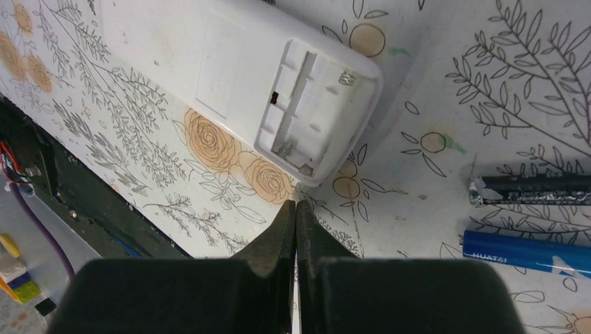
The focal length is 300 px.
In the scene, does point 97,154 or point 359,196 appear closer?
point 359,196

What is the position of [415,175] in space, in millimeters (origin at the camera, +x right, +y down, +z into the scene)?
(45, 2, 116)

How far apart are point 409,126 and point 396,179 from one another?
0.022 metres

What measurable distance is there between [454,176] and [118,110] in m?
0.201

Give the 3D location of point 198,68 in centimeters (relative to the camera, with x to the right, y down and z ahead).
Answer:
(-4.1, -4.2, 12.3)

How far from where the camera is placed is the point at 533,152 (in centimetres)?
9.4

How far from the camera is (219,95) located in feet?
0.408

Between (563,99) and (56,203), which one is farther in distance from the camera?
(56,203)

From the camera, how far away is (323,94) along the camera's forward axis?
0.358ft

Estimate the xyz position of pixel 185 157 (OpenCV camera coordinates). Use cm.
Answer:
(-6.9, -0.8, 18.4)

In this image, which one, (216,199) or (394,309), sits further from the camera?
(216,199)

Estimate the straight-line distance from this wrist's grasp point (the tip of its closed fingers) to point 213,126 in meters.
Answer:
0.061

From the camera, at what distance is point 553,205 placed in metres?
0.097

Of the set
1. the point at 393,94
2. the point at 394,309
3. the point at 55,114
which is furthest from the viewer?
the point at 55,114

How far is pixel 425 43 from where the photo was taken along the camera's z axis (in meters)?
0.096

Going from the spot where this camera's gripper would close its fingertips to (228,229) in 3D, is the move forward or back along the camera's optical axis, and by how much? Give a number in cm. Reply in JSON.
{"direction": "forward", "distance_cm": 4.4}

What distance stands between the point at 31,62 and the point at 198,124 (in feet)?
0.566

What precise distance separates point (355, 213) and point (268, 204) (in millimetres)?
50

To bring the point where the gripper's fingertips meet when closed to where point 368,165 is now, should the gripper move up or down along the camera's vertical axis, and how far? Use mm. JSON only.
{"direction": "up", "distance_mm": 20}

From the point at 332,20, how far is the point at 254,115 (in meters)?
0.045

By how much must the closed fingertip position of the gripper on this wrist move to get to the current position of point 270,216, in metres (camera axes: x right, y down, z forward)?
(-0.015, 0.008, 0.018)

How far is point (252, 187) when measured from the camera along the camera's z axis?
16.5cm

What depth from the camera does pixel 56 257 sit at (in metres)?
0.438

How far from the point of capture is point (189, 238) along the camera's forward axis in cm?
22.2

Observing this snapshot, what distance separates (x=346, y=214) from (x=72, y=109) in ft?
0.734

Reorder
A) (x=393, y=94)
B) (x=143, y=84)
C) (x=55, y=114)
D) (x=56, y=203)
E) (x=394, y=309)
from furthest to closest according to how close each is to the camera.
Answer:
(x=56, y=203)
(x=55, y=114)
(x=143, y=84)
(x=393, y=94)
(x=394, y=309)

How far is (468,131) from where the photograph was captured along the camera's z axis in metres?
0.100
